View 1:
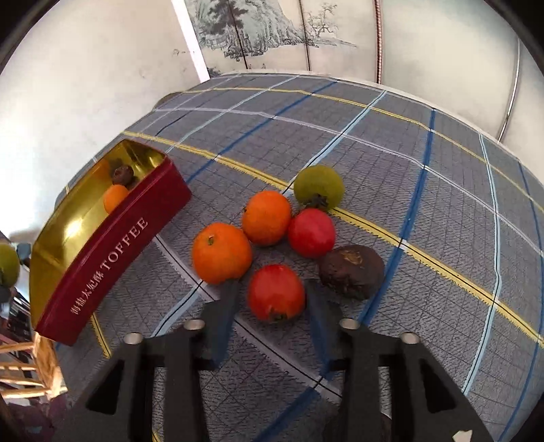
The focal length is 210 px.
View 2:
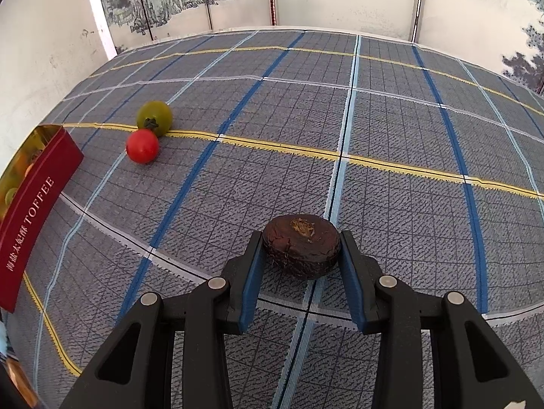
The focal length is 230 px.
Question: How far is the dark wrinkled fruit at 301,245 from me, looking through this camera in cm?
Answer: About 9.9cm.

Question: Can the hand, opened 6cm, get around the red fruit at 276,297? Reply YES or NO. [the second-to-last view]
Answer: YES

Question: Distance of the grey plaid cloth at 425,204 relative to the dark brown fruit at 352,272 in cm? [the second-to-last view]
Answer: Straight line: 11.0cm.

